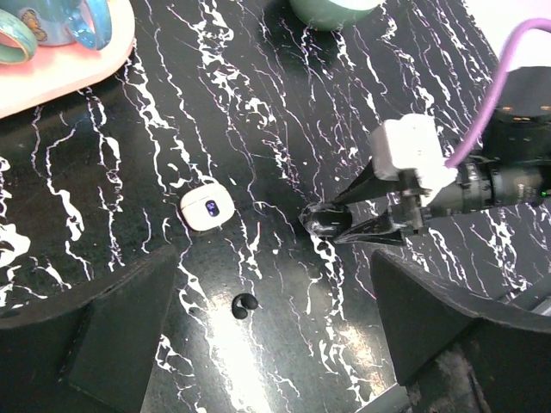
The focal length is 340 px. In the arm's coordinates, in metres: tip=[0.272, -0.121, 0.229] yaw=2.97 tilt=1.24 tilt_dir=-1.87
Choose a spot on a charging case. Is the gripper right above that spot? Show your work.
Charging case: at (207, 206)
Going straight down, the gripper lands at: (199, 296)
Gap right in the image ≈ -0.004 m
Gap up in the image ≈ 0.089 m
Image right, in the arm's axes = (cos(yaw), sin(yaw)) = (cos(2.97), sin(2.97)) = (-0.985, 0.171)
Image up, in the arm's axes = (-sin(yaw), cos(yaw)) = (-0.171, -0.985)
Move = gap right * image right + gap up * image up = -0.004 * (-0.985, 0.171) + 0.089 * (-0.171, -0.985) = (-0.011, -0.088) m
Goal = tip + move = (0.272, -0.121) + (-0.011, -0.088) = (0.261, -0.209) m
Length of the move = sqrt((-0.011)^2 + (-0.088)^2) = 0.089 m
Lined up (within 0.02 m)? 0.089 >= 0.02, so no
